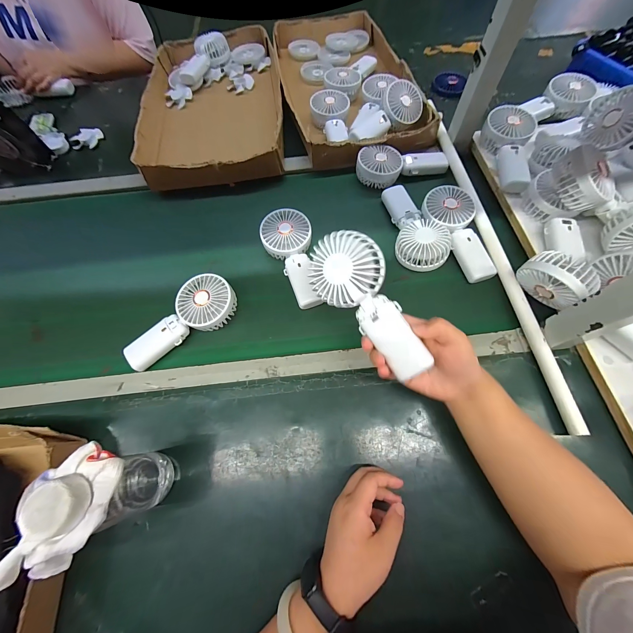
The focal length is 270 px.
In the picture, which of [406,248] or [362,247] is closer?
[362,247]

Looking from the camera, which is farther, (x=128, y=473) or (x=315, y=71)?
(x=315, y=71)

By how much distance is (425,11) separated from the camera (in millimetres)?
1846

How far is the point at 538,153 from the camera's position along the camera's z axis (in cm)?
49.0

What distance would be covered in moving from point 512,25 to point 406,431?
60.3cm

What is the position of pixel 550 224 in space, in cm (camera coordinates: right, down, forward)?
(37.0, -14.5, 43.1)

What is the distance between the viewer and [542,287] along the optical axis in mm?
380

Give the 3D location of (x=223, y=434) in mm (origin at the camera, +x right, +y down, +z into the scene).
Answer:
(-128, 163, 376)

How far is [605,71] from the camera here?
57.6 cm

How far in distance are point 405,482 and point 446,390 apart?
134 mm

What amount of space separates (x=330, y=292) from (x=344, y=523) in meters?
0.24

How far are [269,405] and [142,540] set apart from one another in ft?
0.70

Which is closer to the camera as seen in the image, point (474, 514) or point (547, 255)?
point (474, 514)

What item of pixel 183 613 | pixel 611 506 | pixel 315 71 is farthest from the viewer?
pixel 315 71

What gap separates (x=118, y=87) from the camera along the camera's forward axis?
0.73 meters

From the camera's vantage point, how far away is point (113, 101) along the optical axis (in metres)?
0.73

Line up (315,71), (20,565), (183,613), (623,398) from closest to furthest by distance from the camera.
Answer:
1. (20,565)
2. (183,613)
3. (623,398)
4. (315,71)

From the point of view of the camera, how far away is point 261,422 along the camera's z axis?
377 millimetres

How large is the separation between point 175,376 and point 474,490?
430mm

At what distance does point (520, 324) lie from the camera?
16.21 inches

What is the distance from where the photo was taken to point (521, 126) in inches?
19.78

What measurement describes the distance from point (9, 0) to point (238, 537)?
128.6 cm

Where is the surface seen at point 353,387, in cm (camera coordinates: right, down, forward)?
(5.3, 10.1, 38.7)
